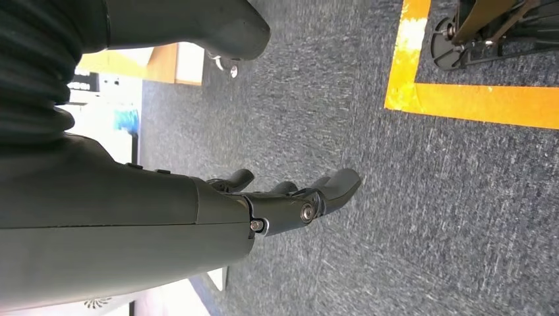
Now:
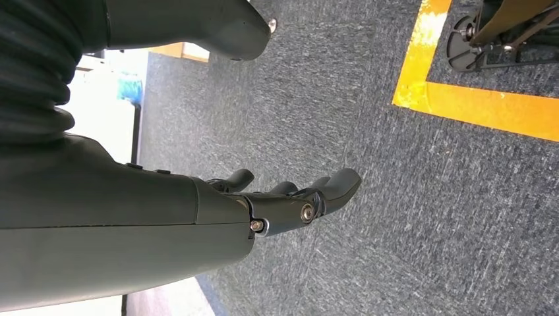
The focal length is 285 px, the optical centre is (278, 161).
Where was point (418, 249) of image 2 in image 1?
[426, 249]
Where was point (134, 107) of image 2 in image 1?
[131, 136]
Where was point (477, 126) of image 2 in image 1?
[469, 121]
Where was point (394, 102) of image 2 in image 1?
[386, 106]
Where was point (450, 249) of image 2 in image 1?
[458, 247]
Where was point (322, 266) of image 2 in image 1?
[331, 277]
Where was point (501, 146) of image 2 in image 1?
[496, 138]
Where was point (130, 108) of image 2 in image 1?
[127, 137]
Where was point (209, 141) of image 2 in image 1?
[208, 163]
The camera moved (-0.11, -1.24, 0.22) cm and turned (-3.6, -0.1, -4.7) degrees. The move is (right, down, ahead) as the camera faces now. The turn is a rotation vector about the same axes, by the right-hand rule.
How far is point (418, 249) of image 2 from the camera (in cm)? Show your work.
Same point in image 1: (426, 249)
Lens distortion: small
With the camera's turn undone = (426, 249) rotated by (3.6, 0.1, 4.7) degrees = (417, 241)
Disparity in y = 241 - 249 = -8 px, too small to triangulate
Depth by eye ≈ 54.6 cm
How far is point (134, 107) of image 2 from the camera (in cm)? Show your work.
Same point in image 1: (131, 136)
Lens distortion: small
With the camera's turn undone = (131, 136) rotated by (3.6, 0.1, 4.7) degrees = (134, 106)
Disparity in y = 106 - 107 = -1 px, too small to triangulate
Depth by eye ≈ 290.1 cm
